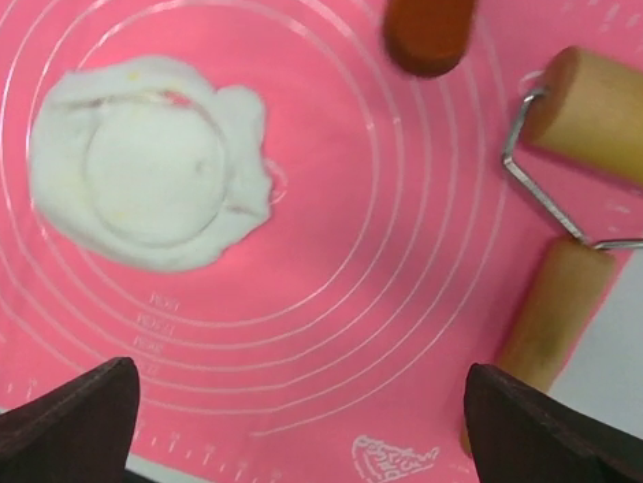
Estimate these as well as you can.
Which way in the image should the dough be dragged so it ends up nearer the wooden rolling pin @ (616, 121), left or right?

right

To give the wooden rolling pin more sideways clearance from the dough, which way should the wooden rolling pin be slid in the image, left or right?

right

